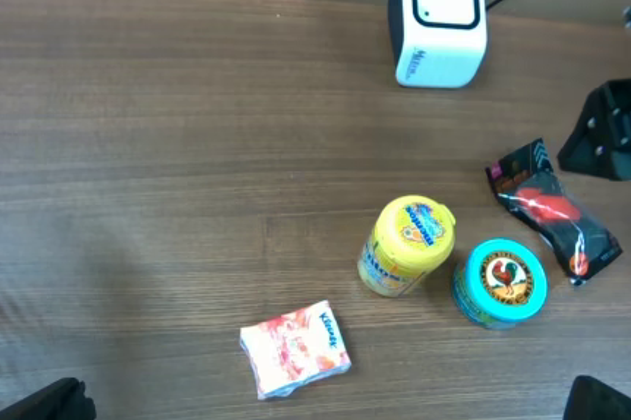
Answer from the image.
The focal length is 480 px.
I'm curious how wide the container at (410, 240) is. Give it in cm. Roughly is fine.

Looks like 5 centimetres.

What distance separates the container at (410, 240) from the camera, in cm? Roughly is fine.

About 33 centimetres from the camera.

